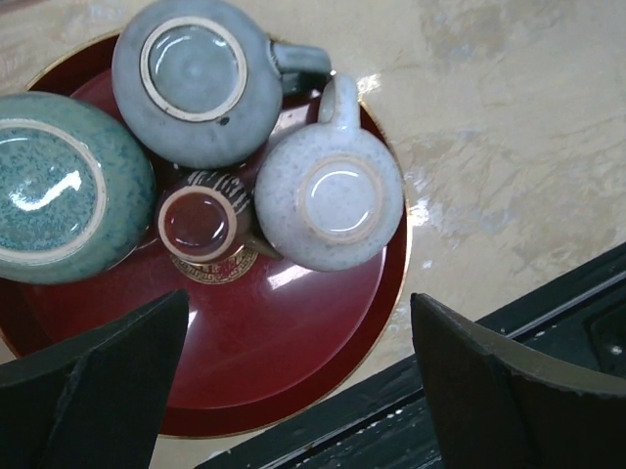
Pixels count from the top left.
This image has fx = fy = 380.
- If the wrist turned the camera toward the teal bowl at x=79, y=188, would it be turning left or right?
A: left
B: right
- A
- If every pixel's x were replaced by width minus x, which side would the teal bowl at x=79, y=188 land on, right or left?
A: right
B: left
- A
